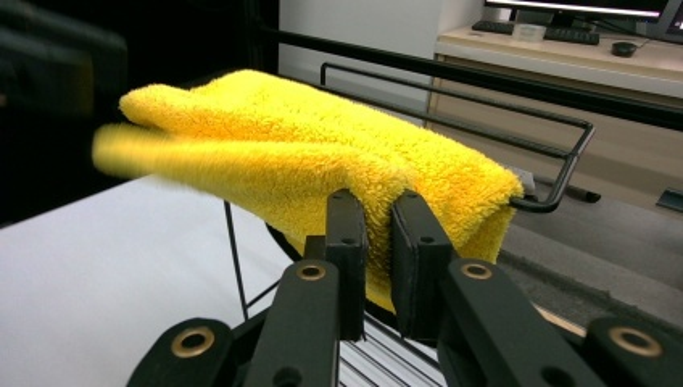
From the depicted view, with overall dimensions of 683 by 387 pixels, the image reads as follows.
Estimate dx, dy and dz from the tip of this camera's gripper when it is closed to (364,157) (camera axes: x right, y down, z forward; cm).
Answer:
(-0.2, -1.7, -0.8)

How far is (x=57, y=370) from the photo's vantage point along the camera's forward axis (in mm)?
329

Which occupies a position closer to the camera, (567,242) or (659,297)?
(659,297)

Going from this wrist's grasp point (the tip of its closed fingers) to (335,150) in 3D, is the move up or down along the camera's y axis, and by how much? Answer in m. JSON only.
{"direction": "up", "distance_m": 0.020}

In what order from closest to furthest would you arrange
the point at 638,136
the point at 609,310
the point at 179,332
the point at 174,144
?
1. the point at 179,332
2. the point at 174,144
3. the point at 638,136
4. the point at 609,310

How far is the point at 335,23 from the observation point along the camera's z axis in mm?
1511

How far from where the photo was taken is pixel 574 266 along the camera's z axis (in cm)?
134.0

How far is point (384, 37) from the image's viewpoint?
4.590ft

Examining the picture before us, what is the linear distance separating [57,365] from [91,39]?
0.33 meters

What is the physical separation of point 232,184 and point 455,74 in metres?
0.98

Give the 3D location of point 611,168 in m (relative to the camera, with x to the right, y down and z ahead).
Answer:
(0.885, -0.080, 1.135)

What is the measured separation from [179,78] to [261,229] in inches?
48.43

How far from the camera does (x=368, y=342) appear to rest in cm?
36.6

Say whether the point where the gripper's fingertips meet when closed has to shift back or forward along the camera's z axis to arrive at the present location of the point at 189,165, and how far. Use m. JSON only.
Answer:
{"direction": "forward", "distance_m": 0.030}

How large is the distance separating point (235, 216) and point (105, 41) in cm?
39.5

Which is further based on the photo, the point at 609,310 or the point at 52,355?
the point at 609,310

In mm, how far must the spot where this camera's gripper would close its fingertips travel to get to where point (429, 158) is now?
29

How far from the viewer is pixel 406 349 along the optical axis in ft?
1.19

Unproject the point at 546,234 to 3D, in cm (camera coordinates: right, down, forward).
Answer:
(88.5, 17.8, 149.5)

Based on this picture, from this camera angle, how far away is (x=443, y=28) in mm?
1292

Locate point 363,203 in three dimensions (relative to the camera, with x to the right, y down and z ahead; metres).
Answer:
(0.006, 0.003, 0.099)

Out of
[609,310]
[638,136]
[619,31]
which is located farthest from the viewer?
[619,31]

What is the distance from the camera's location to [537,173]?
1.29 meters

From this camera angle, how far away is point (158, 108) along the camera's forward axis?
0.16 meters

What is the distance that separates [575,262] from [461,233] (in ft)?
5.11

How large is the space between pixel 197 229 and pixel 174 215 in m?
0.06

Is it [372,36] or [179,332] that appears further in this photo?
[372,36]
